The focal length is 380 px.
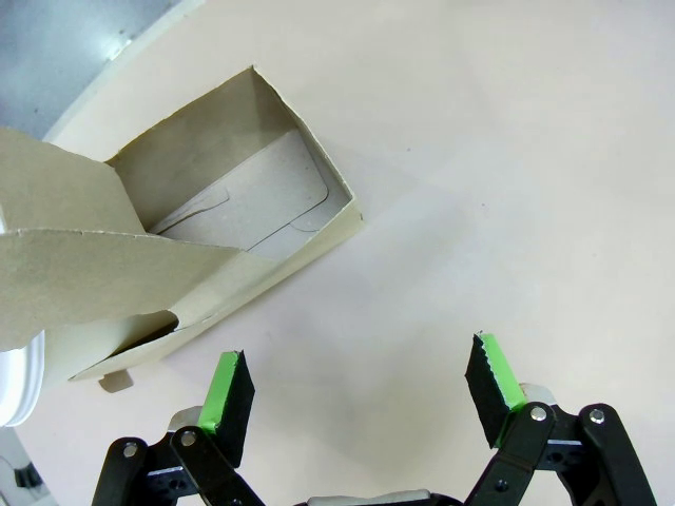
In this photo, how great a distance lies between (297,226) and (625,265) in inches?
9.08

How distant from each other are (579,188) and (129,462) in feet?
0.919

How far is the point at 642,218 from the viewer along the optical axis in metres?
0.212

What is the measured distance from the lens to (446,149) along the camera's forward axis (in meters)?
0.237

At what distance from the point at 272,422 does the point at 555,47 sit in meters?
0.346

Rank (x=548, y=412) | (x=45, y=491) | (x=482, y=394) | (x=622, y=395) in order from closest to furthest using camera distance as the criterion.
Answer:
(x=548, y=412) < (x=482, y=394) < (x=622, y=395) < (x=45, y=491)

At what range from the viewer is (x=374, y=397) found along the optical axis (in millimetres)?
234

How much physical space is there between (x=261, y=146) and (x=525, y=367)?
0.750 feet

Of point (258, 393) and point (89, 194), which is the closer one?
point (89, 194)

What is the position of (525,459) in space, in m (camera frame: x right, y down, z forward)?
(0.043, 0.046, 0.072)

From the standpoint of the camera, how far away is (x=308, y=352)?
0.242 meters

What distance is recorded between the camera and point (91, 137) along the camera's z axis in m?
0.281

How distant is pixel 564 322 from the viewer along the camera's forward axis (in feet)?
0.717

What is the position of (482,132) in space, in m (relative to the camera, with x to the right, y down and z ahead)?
(0.097, -0.084, 0.234)

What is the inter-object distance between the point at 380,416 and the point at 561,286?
0.146m

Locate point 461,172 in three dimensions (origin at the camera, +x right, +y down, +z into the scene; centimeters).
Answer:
(8.0, -5.6, 23.4)

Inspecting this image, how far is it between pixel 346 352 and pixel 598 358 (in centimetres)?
17.5

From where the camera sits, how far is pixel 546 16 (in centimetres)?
23.0

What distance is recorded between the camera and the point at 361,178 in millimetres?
244

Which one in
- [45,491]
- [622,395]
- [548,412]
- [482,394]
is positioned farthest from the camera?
[45,491]

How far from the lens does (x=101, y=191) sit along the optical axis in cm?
14.8

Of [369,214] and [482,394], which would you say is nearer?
[482,394]

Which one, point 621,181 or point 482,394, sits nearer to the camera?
point 482,394
